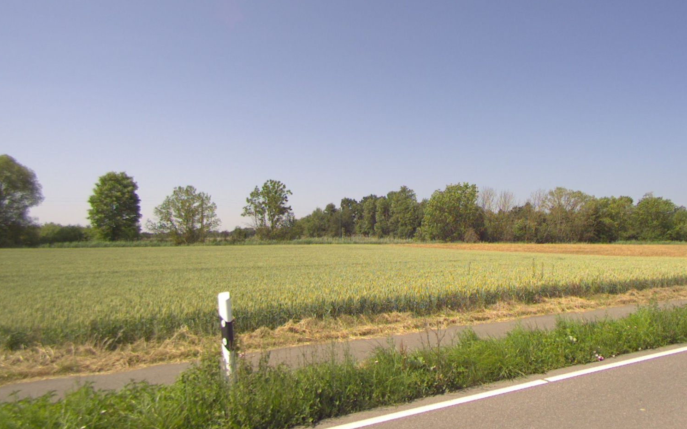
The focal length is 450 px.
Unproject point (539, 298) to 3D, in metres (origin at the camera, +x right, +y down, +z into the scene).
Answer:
(5.50, 2.25, 12.26)

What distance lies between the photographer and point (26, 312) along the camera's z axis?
847cm

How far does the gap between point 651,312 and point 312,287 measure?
7016 mm

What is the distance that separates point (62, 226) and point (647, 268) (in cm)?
9079

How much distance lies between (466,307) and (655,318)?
477 centimetres

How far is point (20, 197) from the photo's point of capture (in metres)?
84.4

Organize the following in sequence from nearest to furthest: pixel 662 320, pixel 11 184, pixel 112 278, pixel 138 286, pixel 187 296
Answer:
pixel 662 320, pixel 187 296, pixel 138 286, pixel 112 278, pixel 11 184

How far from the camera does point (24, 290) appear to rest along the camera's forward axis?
39.5 ft

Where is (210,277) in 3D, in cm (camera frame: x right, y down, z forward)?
(-440, 202, 1556)

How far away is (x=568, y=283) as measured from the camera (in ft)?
43.3

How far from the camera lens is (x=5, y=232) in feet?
266

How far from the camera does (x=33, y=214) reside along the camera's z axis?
271ft

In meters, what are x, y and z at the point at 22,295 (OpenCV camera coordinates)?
(-7.50, 1.85, 11.34)

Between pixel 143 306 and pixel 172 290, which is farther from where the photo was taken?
pixel 172 290

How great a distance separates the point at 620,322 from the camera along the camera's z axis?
6.21 metres

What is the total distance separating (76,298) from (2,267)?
15495 millimetres

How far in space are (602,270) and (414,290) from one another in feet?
28.4

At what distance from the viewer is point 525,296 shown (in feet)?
40.1

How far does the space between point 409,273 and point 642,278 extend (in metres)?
8.16

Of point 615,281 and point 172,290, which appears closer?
point 172,290

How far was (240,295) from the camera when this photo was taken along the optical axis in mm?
10039

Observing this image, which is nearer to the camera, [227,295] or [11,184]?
[227,295]

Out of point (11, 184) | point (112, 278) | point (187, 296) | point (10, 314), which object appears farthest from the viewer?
point (11, 184)
